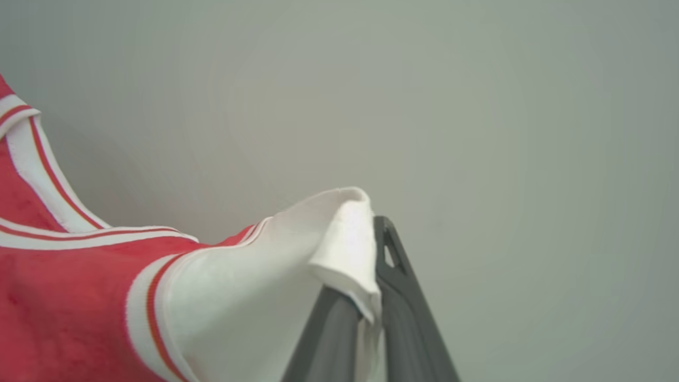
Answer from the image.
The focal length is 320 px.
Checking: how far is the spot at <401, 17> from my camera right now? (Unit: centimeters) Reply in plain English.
The depth of the spot at <401, 17> is 28.7 centimeters.
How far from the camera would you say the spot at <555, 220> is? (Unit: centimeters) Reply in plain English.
Seen from the camera, the spot at <555, 220> lies at a depth of 29.8 centimeters.
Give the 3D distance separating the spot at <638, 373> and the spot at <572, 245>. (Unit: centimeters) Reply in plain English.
Straight-line distance, the spot at <638, 373> to the spot at <572, 245>: 17.5 centimeters.
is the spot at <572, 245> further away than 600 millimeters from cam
No
